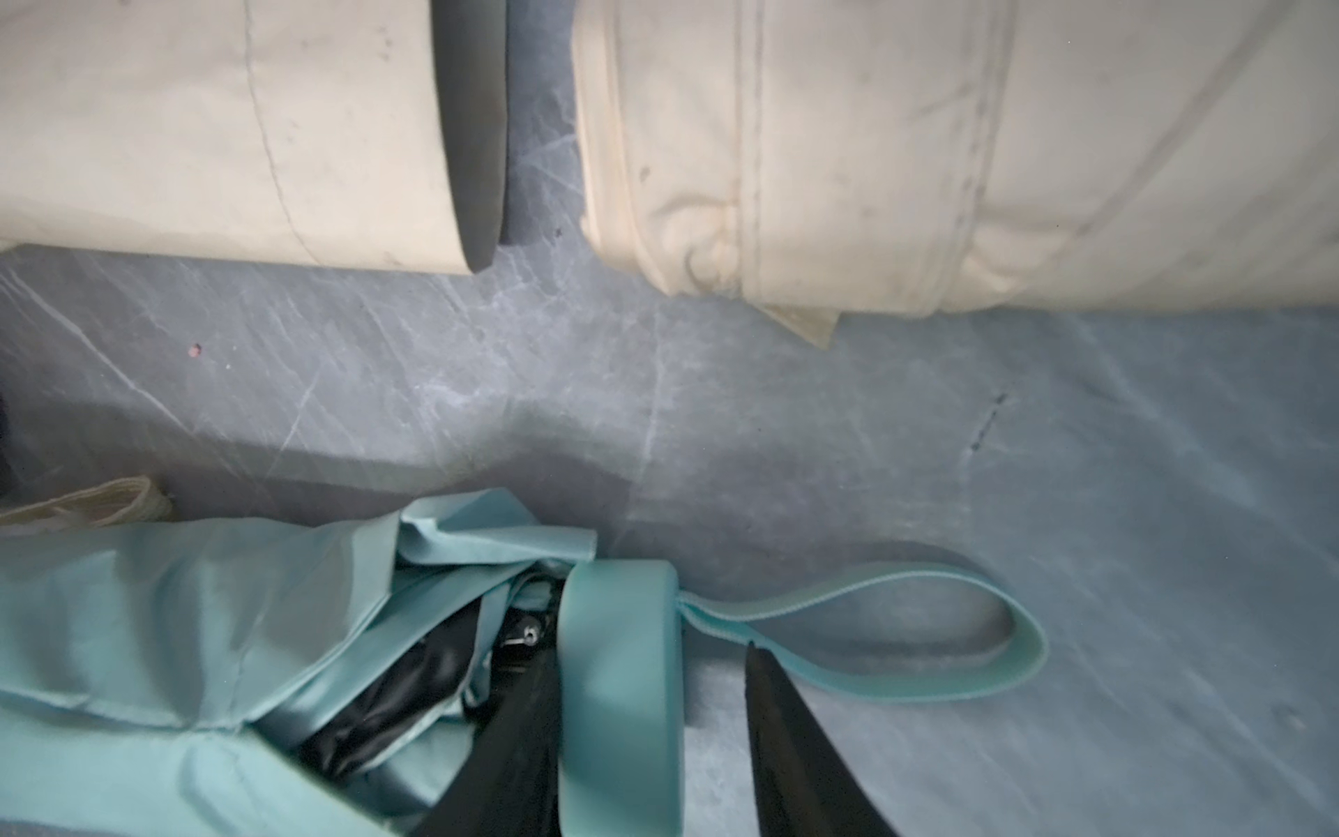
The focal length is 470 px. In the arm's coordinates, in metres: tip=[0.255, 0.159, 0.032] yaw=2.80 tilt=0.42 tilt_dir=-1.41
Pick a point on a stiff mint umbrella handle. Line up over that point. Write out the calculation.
Stiff mint umbrella handle: pixel (624, 688)
Going straight down, the gripper lands at: (659, 679)
Offset right in the image ≈ -0.004 m
Offset up in the image ≈ 0.005 m
Image right, in the arm's axes = (cos(yaw), sin(yaw)) = (cos(2.80), sin(2.80)) = (-0.942, 0.335)
Image up, in the arm's axes = (-sin(yaw), cos(yaw)) = (-0.335, -0.942)
Move = offset right * image right + offset up * image up = -0.004 * (-0.942, 0.335) + 0.005 * (-0.335, -0.942) = (0.002, -0.006) m
Goal = tip + move = (0.255, 0.159) + (0.002, -0.006) = (0.257, 0.153) m
Length of the move = sqrt(0.002^2 + (-0.006)^2) = 0.006 m
Lined up already (within 0.02 m)? 0.006 < 0.02, so yes
